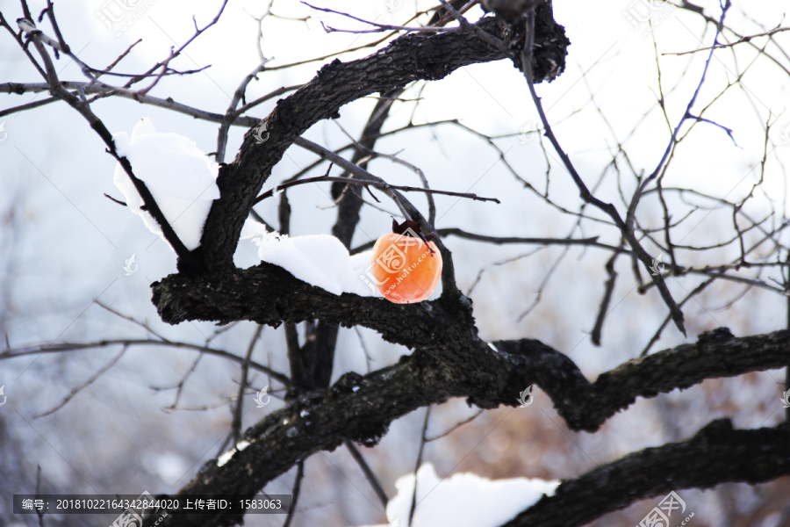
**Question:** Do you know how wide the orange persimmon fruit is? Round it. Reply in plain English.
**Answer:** Something like 0.06 metres.

